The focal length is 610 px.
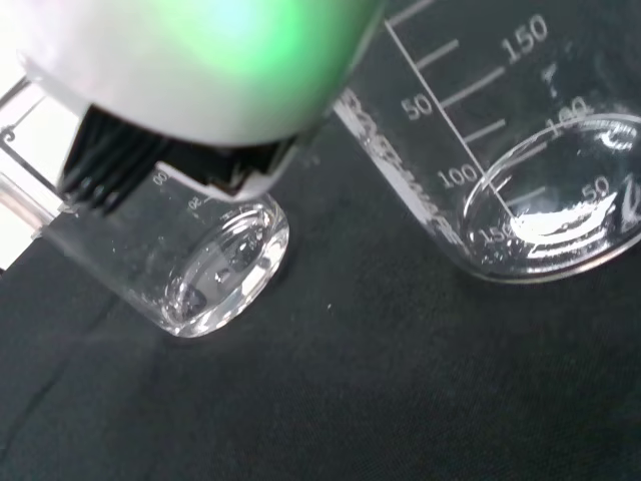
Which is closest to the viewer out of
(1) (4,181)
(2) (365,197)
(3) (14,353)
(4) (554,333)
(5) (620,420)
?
(5) (620,420)

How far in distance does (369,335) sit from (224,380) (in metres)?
0.055

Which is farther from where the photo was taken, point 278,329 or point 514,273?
point 278,329

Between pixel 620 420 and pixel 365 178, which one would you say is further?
pixel 365 178

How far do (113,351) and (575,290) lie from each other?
193mm

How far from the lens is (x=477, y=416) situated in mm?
130

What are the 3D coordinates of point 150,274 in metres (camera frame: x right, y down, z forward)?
(-0.066, 0.012, 0.235)

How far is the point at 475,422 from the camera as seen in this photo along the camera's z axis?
0.129 m

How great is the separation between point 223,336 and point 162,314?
33 millimetres

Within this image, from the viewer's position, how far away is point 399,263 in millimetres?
180

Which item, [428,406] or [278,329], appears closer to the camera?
[428,406]

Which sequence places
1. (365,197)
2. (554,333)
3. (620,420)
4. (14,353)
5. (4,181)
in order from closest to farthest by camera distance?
(620,420) → (554,333) → (4,181) → (365,197) → (14,353)

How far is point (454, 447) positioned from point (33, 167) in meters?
0.150

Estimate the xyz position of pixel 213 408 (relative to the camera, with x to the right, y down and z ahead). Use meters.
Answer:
(-0.034, 0.051, 0.189)

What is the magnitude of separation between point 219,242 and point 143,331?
1.95 inches

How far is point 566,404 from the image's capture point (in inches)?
4.69

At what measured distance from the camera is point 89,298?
1.049 feet

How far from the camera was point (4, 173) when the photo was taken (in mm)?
189

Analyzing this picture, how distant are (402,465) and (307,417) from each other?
35mm

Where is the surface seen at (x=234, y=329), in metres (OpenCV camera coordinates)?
(-0.031, 0.030, 0.212)

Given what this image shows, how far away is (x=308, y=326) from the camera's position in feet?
0.612

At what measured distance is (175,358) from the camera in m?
0.223

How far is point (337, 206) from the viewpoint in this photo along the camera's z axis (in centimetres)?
22.5
